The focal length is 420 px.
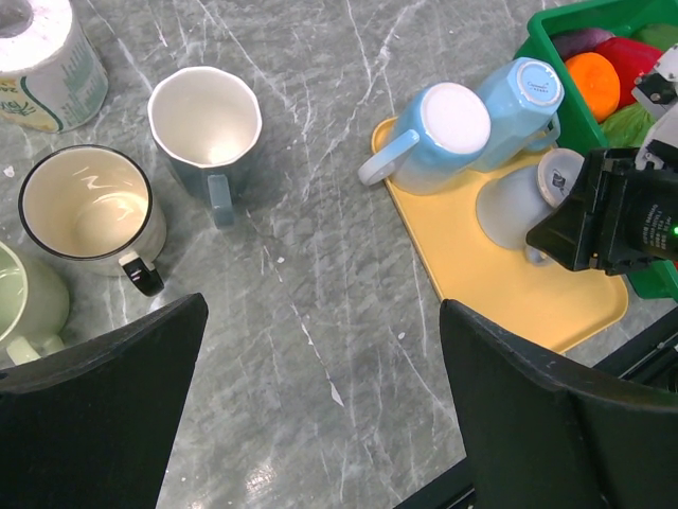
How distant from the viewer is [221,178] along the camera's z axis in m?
0.311

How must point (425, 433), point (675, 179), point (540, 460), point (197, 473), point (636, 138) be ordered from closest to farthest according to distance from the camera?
1. point (540, 460)
2. point (675, 179)
3. point (197, 473)
4. point (425, 433)
5. point (636, 138)

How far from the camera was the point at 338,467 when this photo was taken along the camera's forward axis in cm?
37.7

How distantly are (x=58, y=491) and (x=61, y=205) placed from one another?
1.055 ft

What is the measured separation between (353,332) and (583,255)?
0.213 m

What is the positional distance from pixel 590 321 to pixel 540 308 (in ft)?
0.213

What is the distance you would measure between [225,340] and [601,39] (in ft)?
1.886

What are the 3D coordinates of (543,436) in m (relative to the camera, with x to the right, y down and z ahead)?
(0.037, 0.032, 0.073)

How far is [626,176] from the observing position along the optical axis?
0.983ft

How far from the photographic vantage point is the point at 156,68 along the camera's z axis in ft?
1.394

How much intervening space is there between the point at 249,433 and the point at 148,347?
11.58 inches

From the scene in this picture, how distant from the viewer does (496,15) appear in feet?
1.789

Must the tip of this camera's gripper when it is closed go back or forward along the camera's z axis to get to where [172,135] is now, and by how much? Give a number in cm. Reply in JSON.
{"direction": "forward", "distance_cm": 16.2}

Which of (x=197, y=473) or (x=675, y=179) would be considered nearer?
(x=675, y=179)

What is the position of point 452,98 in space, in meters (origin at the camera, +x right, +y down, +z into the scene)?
(0.107, -0.147, 0.383)

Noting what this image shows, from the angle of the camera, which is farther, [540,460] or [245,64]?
[245,64]

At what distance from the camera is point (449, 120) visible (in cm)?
37.6

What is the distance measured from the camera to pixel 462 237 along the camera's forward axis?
456mm

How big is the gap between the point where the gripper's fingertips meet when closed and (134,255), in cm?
21.6

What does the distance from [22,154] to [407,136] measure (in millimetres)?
354

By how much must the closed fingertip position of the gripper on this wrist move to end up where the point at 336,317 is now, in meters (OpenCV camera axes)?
(0.005, 0.041, 0.258)

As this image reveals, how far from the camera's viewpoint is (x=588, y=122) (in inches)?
17.84

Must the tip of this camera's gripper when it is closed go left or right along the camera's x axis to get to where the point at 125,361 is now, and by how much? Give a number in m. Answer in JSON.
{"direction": "left", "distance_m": 0.043}

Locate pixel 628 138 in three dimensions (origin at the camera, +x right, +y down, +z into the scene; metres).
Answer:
(0.316, -0.129, 0.445)

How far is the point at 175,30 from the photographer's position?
17.29 inches

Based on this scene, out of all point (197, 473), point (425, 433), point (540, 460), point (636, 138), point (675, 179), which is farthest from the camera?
point (636, 138)
